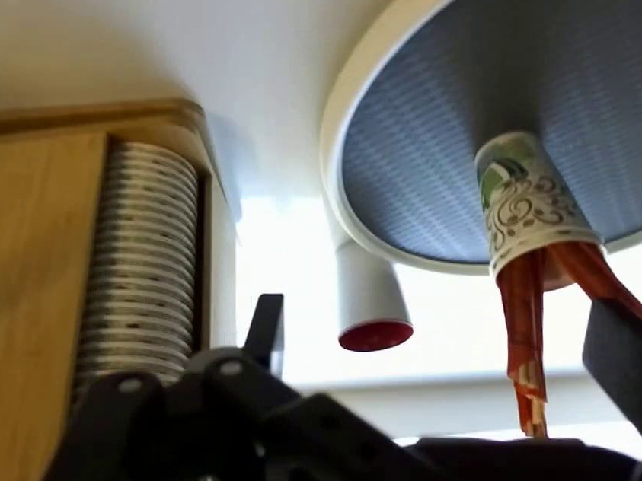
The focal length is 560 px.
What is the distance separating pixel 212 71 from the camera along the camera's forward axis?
42.0 centimetres

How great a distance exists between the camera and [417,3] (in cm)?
36.0

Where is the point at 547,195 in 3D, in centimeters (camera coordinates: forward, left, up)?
(42.5, -17.3, 3.4)

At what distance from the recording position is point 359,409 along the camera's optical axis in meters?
1.068

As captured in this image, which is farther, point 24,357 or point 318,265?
point 318,265

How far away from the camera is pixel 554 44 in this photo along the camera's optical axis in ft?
1.314

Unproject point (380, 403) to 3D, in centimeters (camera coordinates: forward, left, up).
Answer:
(107.4, -11.5, -31.8)

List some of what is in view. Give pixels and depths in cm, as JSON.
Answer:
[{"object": "whitish patterned coffee cup", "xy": [527, 193], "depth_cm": 43.2}]

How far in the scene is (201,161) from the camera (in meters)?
0.461

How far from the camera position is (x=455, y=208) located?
560mm

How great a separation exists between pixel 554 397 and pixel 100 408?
3.754 ft

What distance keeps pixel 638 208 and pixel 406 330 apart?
0.905 feet

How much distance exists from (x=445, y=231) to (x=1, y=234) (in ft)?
1.338

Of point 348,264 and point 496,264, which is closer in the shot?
point 496,264

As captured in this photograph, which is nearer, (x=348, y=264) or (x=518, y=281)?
(x=518, y=281)

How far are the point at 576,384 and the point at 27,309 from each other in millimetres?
1056

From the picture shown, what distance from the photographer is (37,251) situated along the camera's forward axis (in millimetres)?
364

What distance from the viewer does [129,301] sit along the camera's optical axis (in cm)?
36.2
